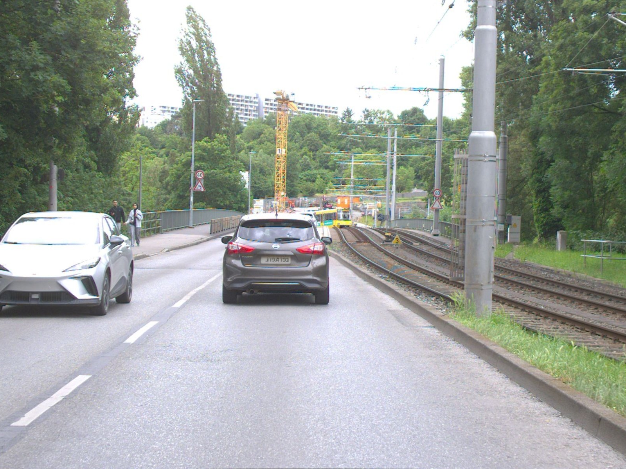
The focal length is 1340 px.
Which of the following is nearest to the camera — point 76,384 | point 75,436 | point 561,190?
point 75,436

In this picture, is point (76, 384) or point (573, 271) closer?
point (76, 384)

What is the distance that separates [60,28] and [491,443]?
2628 centimetres

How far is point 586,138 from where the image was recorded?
58.6 m

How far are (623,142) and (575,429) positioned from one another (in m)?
49.9

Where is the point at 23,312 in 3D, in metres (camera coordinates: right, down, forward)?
(-4.22, 1.13, 19.47)

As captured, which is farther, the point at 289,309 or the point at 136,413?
the point at 289,309

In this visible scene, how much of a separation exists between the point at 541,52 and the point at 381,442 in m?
56.5

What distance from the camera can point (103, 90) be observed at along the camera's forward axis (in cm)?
3372

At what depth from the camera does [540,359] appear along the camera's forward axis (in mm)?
12508

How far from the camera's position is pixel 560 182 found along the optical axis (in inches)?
2528

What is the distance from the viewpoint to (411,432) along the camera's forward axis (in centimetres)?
931

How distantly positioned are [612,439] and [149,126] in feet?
213

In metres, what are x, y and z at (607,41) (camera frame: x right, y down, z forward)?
(10.90, -7.11, 49.69)

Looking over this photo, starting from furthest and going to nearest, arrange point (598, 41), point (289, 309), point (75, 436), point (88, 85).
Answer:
point (598, 41), point (88, 85), point (289, 309), point (75, 436)

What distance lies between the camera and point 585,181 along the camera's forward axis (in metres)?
58.9

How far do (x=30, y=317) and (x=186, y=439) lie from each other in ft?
33.5

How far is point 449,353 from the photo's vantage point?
14473 mm

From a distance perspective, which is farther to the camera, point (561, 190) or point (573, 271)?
point (561, 190)

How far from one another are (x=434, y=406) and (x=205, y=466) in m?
3.01

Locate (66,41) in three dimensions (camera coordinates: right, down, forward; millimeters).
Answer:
(-5789, -4516, 31417)

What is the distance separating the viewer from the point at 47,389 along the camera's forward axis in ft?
36.9

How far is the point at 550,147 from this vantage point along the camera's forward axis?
64995mm
